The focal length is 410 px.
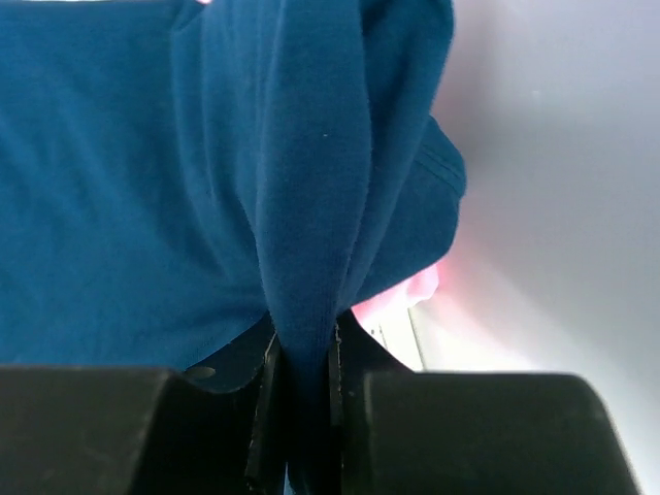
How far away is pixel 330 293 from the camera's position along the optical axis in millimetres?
96

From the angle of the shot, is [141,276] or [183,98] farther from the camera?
[141,276]

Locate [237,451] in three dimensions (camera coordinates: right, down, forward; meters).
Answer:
(-0.013, 0.029, 0.058)

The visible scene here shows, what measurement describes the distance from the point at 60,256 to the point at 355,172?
162 mm

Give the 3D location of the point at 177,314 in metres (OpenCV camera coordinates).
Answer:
(-0.065, 0.026, 0.173)

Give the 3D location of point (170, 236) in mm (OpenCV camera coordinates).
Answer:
(-67, -7, 170)

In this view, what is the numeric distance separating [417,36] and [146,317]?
15.3cm

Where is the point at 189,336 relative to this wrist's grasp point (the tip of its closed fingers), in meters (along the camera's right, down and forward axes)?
(-0.053, 0.018, 0.020)

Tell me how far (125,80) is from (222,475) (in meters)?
0.166

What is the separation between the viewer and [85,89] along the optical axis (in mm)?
171

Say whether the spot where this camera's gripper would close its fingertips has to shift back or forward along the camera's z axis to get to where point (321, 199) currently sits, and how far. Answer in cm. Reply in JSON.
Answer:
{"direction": "back", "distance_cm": 5.6}

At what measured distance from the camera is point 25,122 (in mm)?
180

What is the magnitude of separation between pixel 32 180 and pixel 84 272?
0.048 meters

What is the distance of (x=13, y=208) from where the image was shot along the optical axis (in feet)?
0.600

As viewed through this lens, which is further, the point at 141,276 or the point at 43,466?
the point at 141,276

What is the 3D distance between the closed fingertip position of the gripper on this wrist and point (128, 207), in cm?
9.2

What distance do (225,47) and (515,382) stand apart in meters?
0.149

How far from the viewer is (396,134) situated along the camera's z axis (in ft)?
0.362

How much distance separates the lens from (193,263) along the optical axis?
0.167 m

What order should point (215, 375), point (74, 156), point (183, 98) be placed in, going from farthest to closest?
point (74, 156) > point (183, 98) > point (215, 375)

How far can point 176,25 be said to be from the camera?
0.527 feet

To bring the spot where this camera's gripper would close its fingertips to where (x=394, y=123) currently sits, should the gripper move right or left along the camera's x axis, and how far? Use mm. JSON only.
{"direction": "right", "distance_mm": 24}

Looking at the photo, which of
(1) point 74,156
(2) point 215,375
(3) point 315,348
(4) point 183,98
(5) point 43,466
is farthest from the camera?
(1) point 74,156

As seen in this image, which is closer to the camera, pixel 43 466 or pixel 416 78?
pixel 43 466

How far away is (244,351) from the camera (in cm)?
8.9

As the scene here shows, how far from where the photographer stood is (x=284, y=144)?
0.093 meters

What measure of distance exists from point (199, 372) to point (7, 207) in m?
0.170
